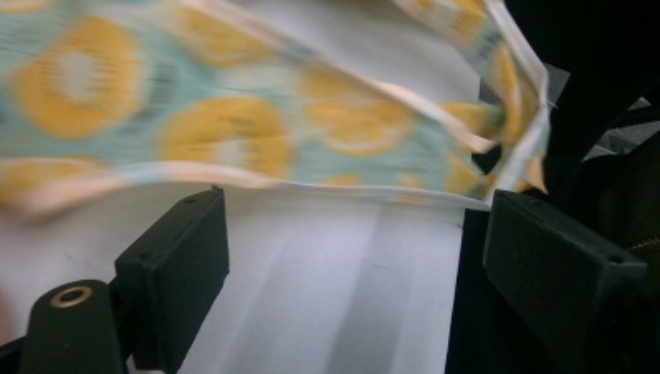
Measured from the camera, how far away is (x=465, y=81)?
0.23m

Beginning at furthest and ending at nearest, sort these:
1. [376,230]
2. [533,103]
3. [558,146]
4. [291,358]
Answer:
1. [558,146]
2. [533,103]
3. [376,230]
4. [291,358]

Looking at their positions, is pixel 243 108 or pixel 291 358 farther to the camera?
pixel 243 108

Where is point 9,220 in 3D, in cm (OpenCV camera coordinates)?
(-11.4, 1.2, 12.5)

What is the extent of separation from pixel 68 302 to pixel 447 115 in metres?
0.18

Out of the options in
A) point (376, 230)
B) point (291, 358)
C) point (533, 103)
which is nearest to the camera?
point (291, 358)

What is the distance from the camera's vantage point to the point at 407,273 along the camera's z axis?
5.83 inches

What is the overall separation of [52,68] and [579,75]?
460 mm

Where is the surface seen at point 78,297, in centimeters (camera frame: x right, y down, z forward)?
(-4.4, 1.9, 6.2)

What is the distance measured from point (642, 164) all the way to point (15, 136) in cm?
31.3

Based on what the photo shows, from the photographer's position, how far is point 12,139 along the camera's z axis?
128 millimetres

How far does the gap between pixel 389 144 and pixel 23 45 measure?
16.9 centimetres

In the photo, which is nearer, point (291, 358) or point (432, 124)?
point (291, 358)

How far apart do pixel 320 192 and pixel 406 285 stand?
5.2 cm

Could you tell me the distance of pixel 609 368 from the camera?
66 millimetres

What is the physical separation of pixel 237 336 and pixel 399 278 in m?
0.07

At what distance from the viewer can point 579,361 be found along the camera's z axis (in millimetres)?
67

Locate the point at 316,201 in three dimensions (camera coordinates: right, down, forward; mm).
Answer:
(-6, 6, 155)

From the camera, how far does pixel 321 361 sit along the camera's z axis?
0.12 metres

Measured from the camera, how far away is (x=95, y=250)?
127mm

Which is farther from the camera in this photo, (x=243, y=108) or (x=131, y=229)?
(x=243, y=108)

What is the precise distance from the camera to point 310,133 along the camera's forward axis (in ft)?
0.56

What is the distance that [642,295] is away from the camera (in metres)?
0.06
